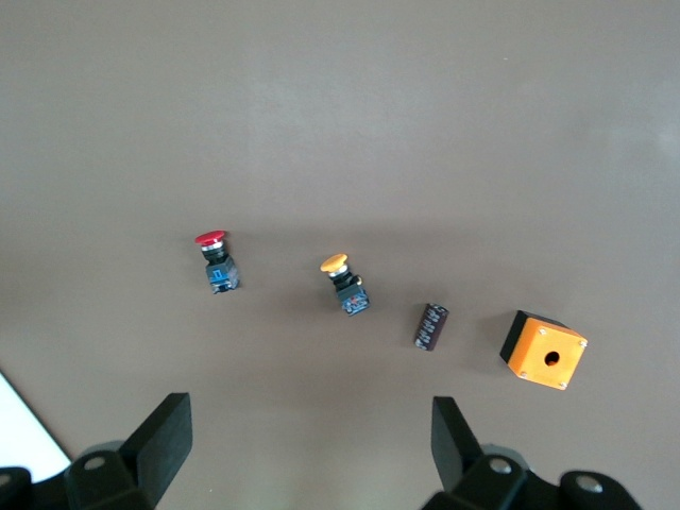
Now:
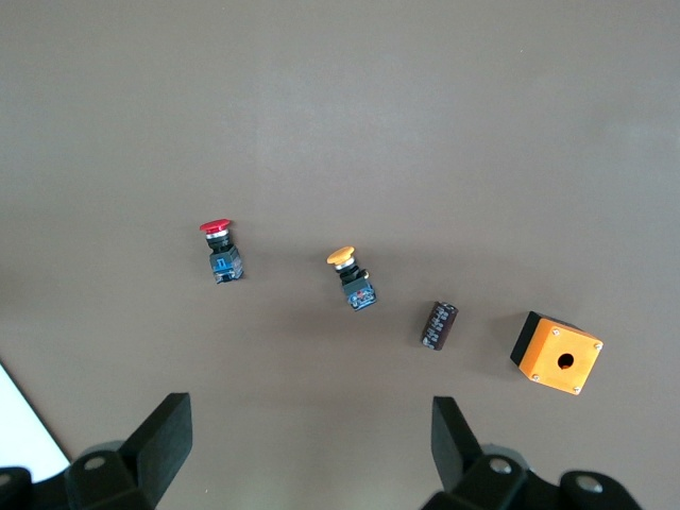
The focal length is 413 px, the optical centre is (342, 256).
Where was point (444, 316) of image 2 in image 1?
[435, 318]
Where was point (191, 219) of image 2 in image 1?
[186, 230]
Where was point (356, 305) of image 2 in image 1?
[350, 310]
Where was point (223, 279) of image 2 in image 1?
[220, 290]
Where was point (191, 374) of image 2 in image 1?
[191, 380]
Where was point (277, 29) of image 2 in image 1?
[265, 42]
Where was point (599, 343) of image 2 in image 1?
[584, 341]
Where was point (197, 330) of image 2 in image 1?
[195, 338]
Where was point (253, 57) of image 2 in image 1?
[242, 70]
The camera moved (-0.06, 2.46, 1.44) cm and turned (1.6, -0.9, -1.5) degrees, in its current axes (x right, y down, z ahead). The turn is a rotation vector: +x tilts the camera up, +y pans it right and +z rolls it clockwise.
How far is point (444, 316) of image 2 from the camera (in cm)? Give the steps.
Match in image 1: (435, 318)
Lens distortion: small
With the camera's turn undone = (435, 318) rotated by (-1.6, 0.9, 1.5) degrees = (440, 333)
Disparity in y = 333 - 316 = 17 px
Pixels from centre = 333 - 256 = 77 px
Depth = (focal length * move down - pixels from centre * move ahead) / disparity = (413 * 2.46 - 77 * 1.44) / 17 = (1015.98 - 110.88) / 17 = 905.1 / 17 = 53.2 cm
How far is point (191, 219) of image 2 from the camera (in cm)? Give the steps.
Match in image 1: (186, 230)
Lens distortion: small
With the camera's turn undone = (186, 230) rotated by (-1.6, 0.9, 1.5) degrees = (194, 238)
Disparity in y = 238 - 219 = 19 px
Pixels from centre = 238 - 256 = -18 px
Depth = (focal length * move down - pixels from centre * move ahead) / disparity = (413 * 2.46 - (-18) * 1.44) / 19 = (1015.98 - (-25.92)) / 19 = 1041.9 / 19 = 54.8 cm
